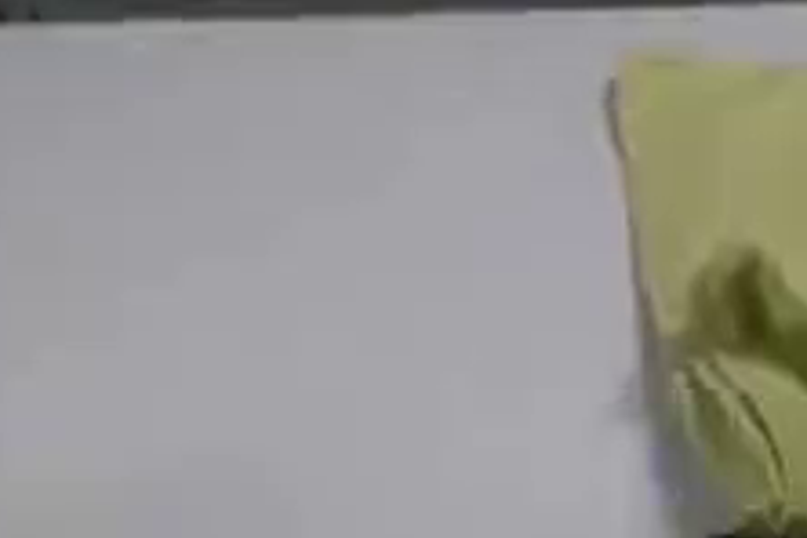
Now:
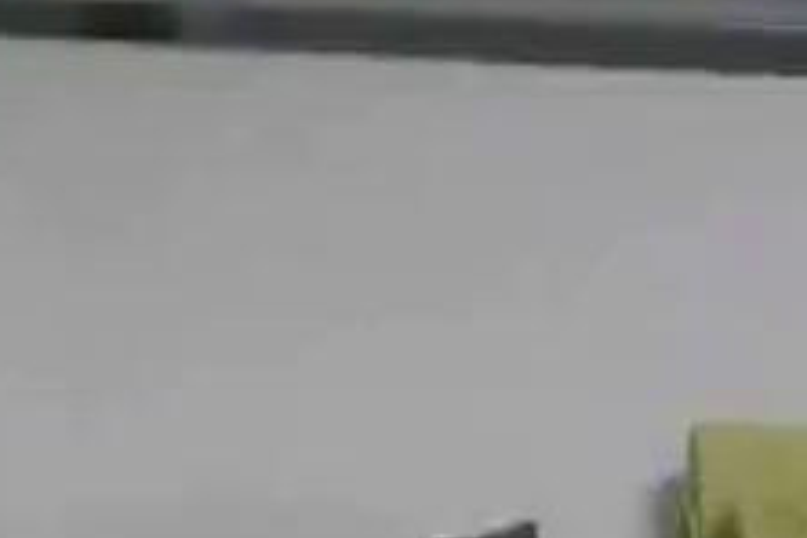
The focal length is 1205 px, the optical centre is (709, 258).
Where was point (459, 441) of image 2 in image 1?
[323, 454]
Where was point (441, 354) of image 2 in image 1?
[297, 354]
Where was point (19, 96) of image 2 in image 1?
out of view
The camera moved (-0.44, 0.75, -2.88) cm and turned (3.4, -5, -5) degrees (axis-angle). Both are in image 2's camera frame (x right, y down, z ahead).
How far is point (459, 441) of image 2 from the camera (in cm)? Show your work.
Match in image 1: (323, 454)
Lens distortion: small
With the camera's turn undone = (323, 454) rotated by (-3.4, 5, 5) degrees = (414, 493)
Shift in y = 493 - 441 = 52 px
Pixels from centre = 493 - 258 = 235 px
Depth = (focal length * move down - pixels from centre * move ahead) / shift = (1205 * 0.75 - 235 * (-2.88)) / 52 = (903.75 - (-676.8)) / 52 = 1580.55 / 52 = 30.4 cm
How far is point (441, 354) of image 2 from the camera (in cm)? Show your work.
Match in image 1: (297, 354)
Lens distortion: small
With the camera's turn undone = (297, 354) rotated by (-3.4, 5, 5) degrees = (400, 392)
Shift in x = 400 - 441 = -41 px
Pixels from centre = 400 - 709 = -309 px
Depth = (focal length * move right - pixels from centre * move ahead) / shift = (1205 * (-0.44) - (-309) * (-2.88)) / (-41) = (-530.2 - 889.92) / (-41) = -1420.12 / (-41) = 34.6 cm
